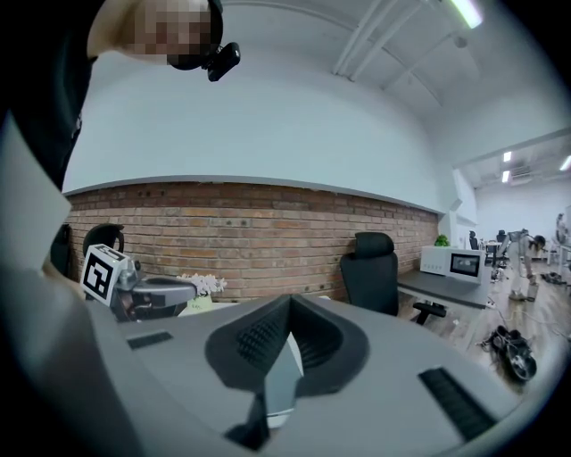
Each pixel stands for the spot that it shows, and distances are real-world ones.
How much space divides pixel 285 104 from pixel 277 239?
0.920 m

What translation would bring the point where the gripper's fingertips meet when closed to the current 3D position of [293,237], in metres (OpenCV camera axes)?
(0.033, 0.013, 0.726)

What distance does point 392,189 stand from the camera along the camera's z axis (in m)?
0.926

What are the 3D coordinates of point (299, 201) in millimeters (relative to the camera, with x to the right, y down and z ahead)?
(61, -168, 857)

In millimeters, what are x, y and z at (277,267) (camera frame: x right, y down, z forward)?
(-78, 243, 793)

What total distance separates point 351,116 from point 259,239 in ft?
4.021

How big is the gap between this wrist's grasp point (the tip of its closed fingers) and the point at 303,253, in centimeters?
75.0

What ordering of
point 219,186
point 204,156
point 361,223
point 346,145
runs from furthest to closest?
1. point 361,223
2. point 346,145
3. point 219,186
4. point 204,156

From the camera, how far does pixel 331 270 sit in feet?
2.899

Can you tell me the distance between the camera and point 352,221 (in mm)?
956

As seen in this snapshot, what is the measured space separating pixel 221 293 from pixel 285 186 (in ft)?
2.516

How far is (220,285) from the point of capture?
25.64 inches

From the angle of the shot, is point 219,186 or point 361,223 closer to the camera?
point 219,186

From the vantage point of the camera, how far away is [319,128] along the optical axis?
30.96 inches

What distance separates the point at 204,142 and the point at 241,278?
31.39 inches

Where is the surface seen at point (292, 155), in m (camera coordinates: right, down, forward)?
(0.013, -0.409, 0.718)

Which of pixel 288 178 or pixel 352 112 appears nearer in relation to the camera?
pixel 288 178

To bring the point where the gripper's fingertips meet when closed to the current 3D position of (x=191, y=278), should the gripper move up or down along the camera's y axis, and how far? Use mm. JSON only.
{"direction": "down", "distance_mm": 182}

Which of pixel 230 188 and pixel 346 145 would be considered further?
pixel 346 145

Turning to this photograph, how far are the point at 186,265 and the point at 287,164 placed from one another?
826 millimetres

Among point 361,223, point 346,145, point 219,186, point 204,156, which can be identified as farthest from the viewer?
point 361,223

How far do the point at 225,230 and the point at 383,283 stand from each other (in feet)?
3.603

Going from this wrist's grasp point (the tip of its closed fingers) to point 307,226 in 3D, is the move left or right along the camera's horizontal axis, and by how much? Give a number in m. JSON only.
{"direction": "right", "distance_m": 0.120}

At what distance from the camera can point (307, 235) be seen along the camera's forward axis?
2.806 ft

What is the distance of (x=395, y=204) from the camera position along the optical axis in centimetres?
111.5

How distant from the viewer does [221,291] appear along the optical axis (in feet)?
2.293

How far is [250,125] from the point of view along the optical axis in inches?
26.25
